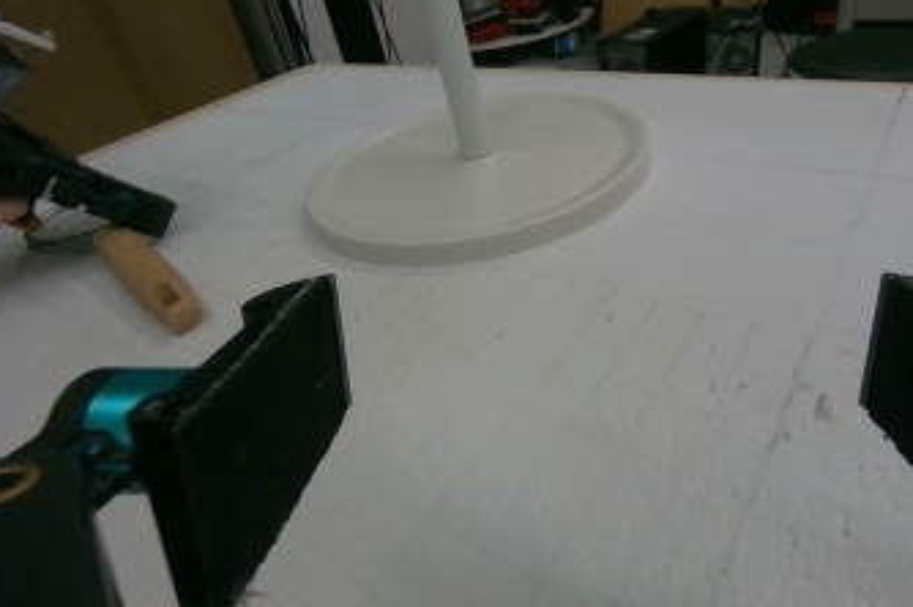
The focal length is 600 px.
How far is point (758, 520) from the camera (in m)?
0.156
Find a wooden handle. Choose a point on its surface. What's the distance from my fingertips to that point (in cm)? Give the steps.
Where the fingertips would meet: at (587, 313), depth ≈ 11.2 cm
Wooden handle: at (148, 274), depth ≈ 29.0 cm
Forward = object depth - fingertip depth = 29.0 - 11.2 = 17.8 cm
Right of the fingertips ≈ -20.1 cm
Down from the fingertips ≈ -0.8 cm
Total distance = √(forward² + right² + down²) = √(17.8² + (-20.1)² + (-0.8)²) = 26.9 cm
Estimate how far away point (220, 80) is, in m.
1.919
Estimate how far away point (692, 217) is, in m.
0.287
